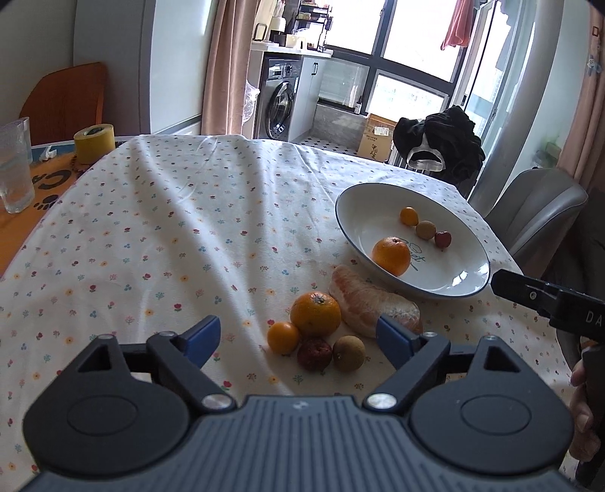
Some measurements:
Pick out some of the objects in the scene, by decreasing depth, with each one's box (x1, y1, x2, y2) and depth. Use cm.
cardboard box: [357, 114, 397, 162]; 231.5 cm
washing machine: [254, 56, 302, 141]; 157.9 cm
small orange fruit: [399, 207, 419, 226]; 36.4 cm
yellow tape roll: [74, 124, 115, 164]; 35.9 cm
white bowl: [335, 183, 490, 298]; 35.5 cm
brown round fruit: [416, 221, 436, 240]; 34.9 cm
dark red fruit: [434, 231, 452, 249]; 34.0 cm
small orange fruit: [371, 237, 411, 277]; 26.9 cm
peeled pomelo segment: [329, 265, 423, 338]; 23.2 cm
small orange fruit: [290, 291, 341, 337]; 20.9 cm
small orange fruit: [267, 322, 301, 355]; 19.9 cm
brown round fruit: [333, 336, 366, 372]; 19.8 cm
brown round fruit: [297, 337, 332, 371]; 19.5 cm

